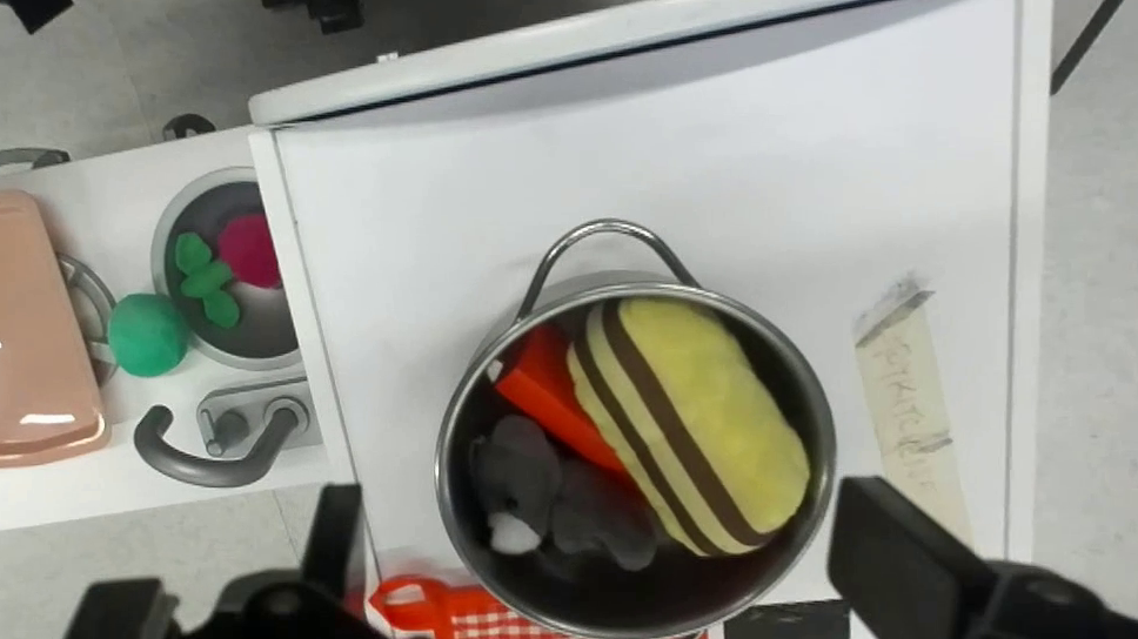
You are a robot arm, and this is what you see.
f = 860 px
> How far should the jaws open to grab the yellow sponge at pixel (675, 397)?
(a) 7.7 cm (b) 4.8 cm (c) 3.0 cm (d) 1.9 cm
b
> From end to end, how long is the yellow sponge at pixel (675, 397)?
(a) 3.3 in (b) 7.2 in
a
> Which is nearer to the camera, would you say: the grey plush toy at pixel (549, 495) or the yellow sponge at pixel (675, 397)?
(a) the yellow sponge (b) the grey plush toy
a
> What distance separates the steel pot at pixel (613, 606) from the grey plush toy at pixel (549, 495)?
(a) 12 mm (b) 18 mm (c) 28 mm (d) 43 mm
d
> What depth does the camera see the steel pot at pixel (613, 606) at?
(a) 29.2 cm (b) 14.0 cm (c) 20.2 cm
a
